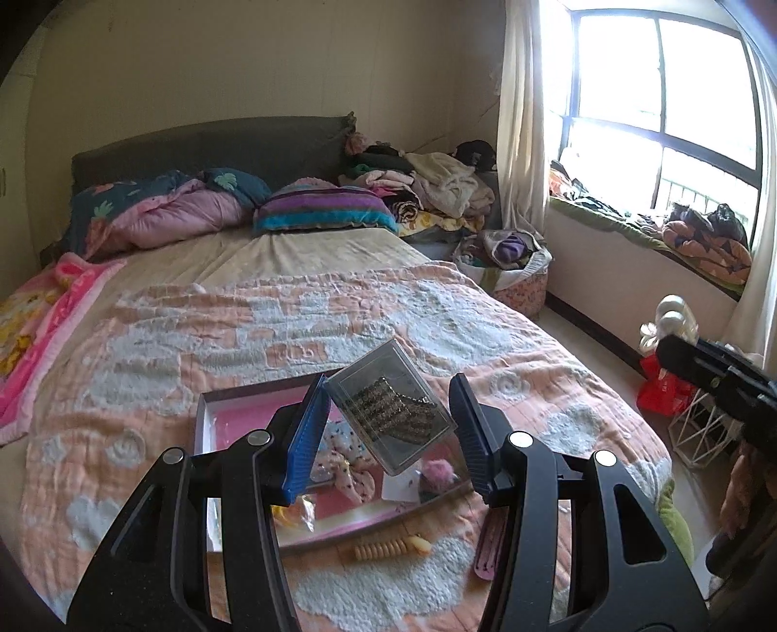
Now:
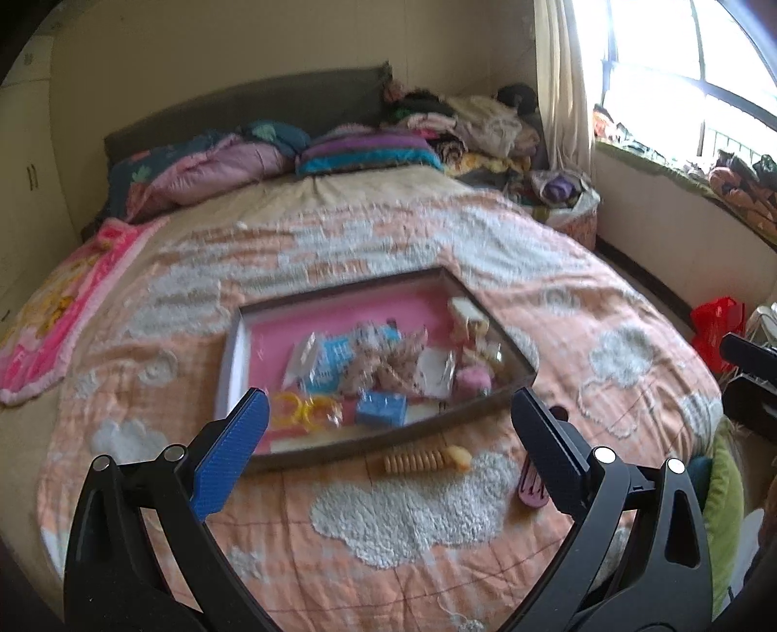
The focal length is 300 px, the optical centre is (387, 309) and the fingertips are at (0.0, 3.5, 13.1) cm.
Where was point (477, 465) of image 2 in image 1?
[436, 549]
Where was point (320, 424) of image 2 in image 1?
[294, 520]
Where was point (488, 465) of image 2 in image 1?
[446, 548]
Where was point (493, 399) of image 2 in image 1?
[449, 495]
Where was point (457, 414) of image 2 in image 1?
[417, 510]
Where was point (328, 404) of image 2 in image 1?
[300, 503]
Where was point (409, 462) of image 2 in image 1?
[377, 550]
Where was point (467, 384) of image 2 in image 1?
[425, 483]
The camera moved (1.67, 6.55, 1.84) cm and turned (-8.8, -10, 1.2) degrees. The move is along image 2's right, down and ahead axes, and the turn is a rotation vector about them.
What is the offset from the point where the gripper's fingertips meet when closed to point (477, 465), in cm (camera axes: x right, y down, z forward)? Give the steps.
Same point in image 1: (436, 549)
Lens distortion: too large to triangulate
Depth by eye ≈ 23.2 cm
Right of the camera ≈ 7.9 cm
Down from the camera ≈ 13.9 cm
From the fingertips = (right, down, depth) - fingertips = (7.9, 13.9, 23.2) - (0.0, 3.5, 13.1) = (7.9, 10.4, 10.1) cm
Is that point where the fingertips would close? no
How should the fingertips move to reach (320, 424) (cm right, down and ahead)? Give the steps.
Same point in image 1: (294, 520)
Lens distortion: too large to triangulate
Depth by eye ≈ 25.5 cm
Right of the camera ≈ -6.2 cm
Down from the camera ≈ 10.4 cm
From the fingertips = (right, down, depth) - fingertips = (-6.2, 10.4, 25.5) - (0.0, 3.5, 13.1) = (-6.2, 6.9, 12.4) cm
Is that point where the fingertips would close? no
